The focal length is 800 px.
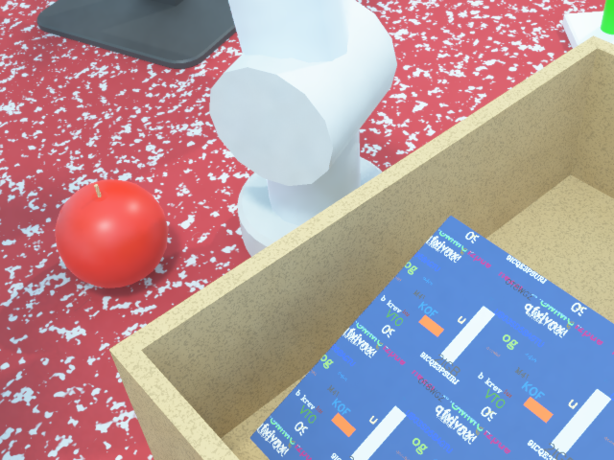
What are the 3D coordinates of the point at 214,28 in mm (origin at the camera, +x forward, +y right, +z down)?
(827, -96, -210)

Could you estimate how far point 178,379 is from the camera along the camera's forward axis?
0.432 meters

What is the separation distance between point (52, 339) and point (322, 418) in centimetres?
24.6

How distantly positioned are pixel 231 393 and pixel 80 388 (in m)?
0.120

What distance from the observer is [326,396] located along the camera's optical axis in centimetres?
40.7

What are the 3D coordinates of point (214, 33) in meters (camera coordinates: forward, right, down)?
(0.820, -0.095, -0.203)

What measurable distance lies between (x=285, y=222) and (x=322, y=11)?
0.551ft

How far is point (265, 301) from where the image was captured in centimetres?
44.8

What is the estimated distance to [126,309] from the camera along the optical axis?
0.576 m

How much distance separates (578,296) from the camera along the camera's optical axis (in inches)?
21.69

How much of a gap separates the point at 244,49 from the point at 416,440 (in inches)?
10.08

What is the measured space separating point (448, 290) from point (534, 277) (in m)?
0.043

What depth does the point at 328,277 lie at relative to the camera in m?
0.479

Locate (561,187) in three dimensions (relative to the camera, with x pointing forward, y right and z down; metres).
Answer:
(0.630, 0.201, -0.034)

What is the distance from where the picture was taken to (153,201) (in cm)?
57.1

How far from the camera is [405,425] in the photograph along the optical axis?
0.386 meters

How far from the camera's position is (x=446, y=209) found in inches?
20.97
